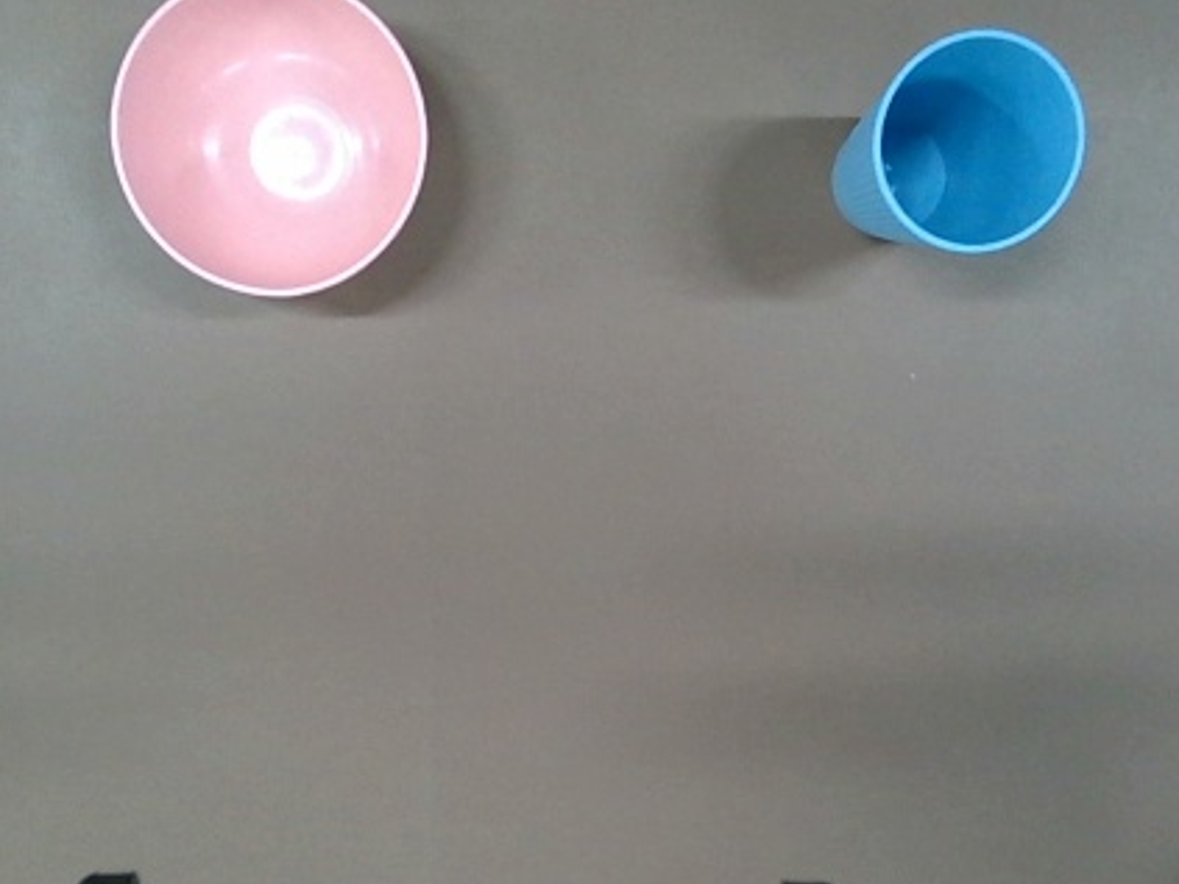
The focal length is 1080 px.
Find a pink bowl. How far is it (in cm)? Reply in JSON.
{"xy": [271, 129], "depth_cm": 50.1}
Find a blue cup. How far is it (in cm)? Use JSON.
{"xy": [965, 160], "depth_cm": 49.6}
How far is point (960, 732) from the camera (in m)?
0.565
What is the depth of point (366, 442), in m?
0.536
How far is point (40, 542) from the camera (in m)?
0.542
